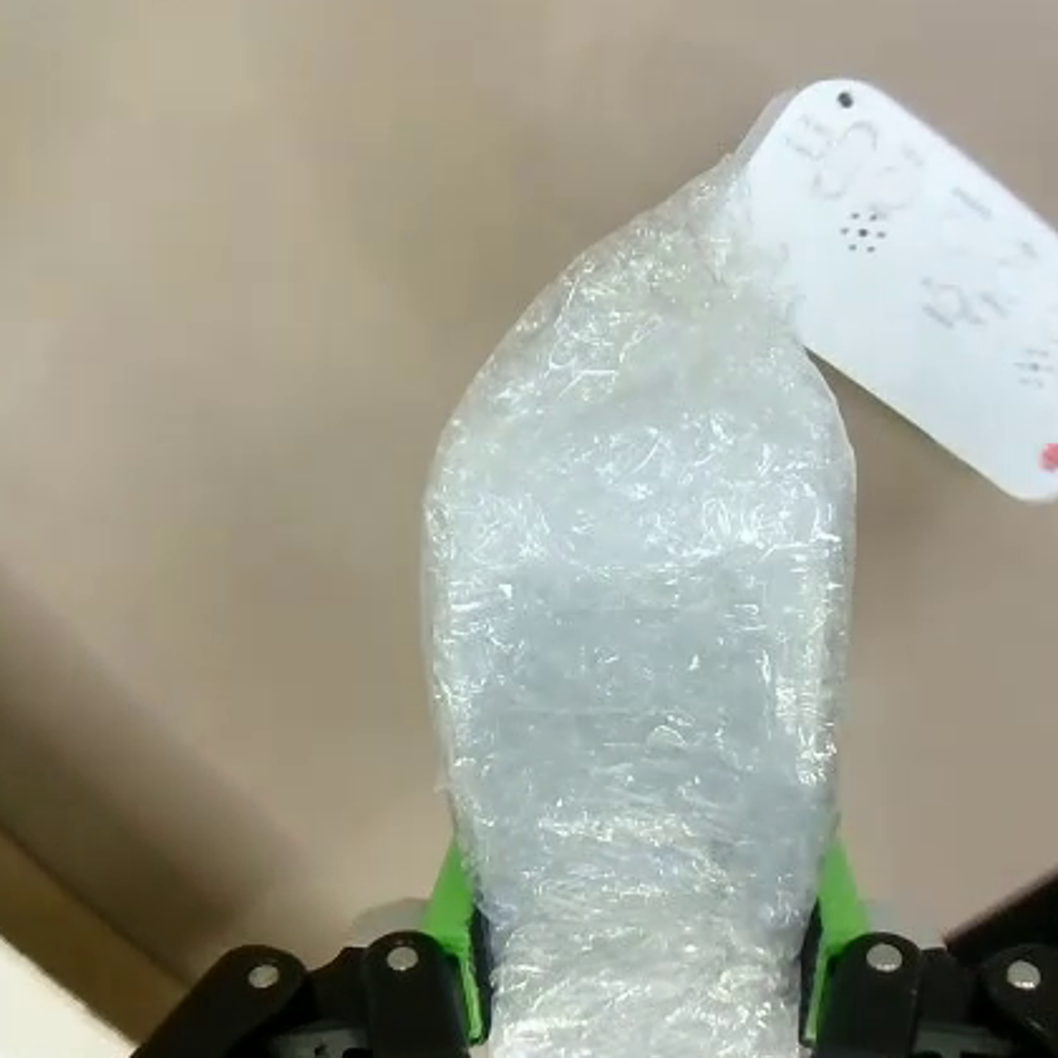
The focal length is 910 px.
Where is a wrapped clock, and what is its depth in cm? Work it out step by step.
Location: (643, 716)
Edges: (429, 652), (842, 652)
Size in pixels = 842 − 429 = 413 px
Physical size ≈ 5.4 cm
Depth = focal length × physical size ÷ size in pixels = 910 × 5.4 ÷ 413 = 11.9 cm
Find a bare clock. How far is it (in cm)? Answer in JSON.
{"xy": [953, 293], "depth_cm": 22.8}
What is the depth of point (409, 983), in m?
0.103
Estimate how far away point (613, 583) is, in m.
0.110
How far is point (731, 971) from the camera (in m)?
0.126
